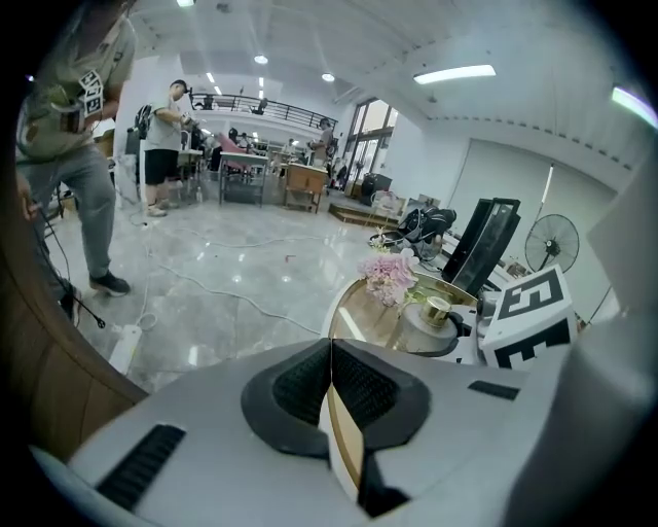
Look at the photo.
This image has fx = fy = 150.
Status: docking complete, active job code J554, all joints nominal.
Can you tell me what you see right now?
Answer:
I see a large, bright indoor room with a shiny floor and people standing around, with pink flowers, a gold-capped container and a black-and-white marker block beyond my gripper.
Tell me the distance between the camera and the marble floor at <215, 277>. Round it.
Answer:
0.8m.
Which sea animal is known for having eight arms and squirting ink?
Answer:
The octopus
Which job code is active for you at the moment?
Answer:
The active job code is J554.
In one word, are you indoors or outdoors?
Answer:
Indoors
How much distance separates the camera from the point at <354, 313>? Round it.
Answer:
0.3m.
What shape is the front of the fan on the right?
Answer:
Round, like a circle
